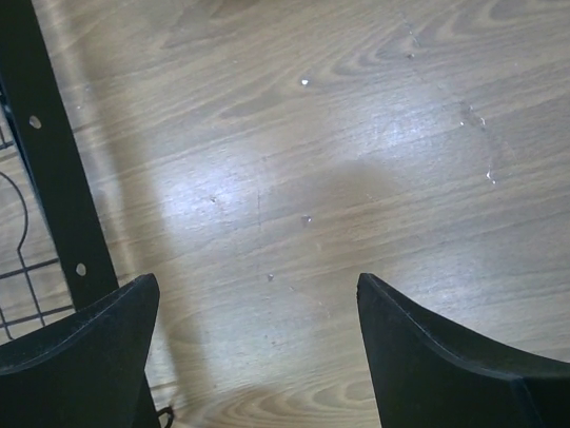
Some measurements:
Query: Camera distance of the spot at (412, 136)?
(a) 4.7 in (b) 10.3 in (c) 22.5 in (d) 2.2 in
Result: b
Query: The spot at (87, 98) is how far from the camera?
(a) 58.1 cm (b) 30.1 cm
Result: b
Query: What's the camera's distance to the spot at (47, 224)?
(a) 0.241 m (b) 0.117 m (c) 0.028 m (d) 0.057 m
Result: a
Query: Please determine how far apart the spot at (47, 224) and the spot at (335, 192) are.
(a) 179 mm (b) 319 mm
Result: a
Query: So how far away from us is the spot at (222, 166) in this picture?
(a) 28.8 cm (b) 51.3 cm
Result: a
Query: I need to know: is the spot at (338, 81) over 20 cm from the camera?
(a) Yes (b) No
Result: a
